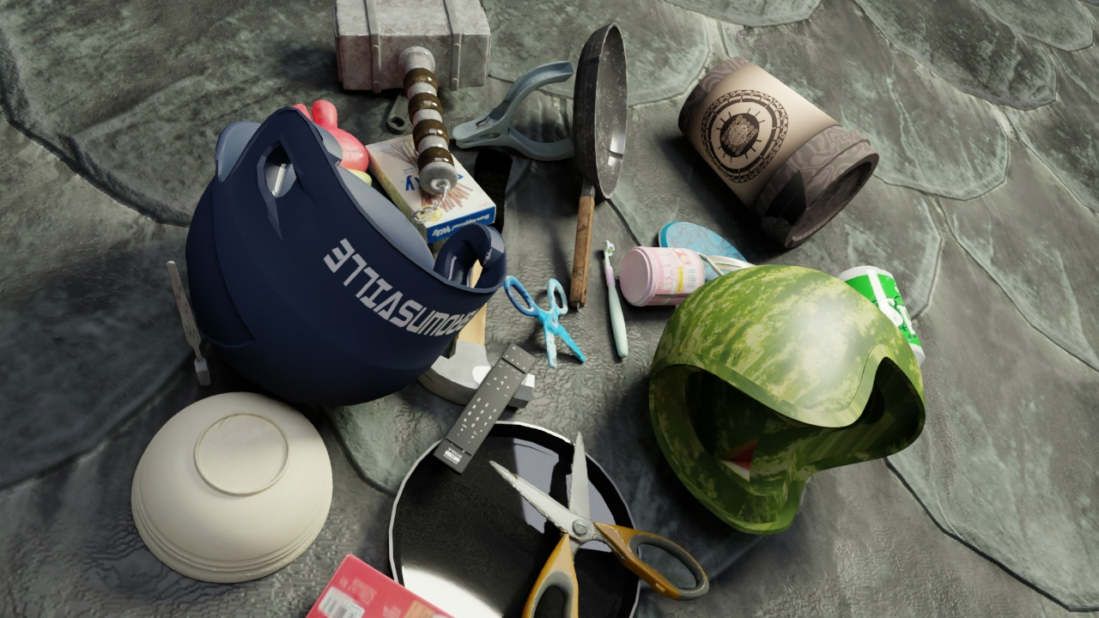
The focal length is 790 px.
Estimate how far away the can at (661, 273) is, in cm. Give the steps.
Opposite edges: (618, 276), (704, 276)
Actual size: about 9.9 cm
Apparent size = 704 - 618 = 86 px
Distance = focal length * actual size / apparent size = 790 * 9.9 / 86 = 90.9 cm
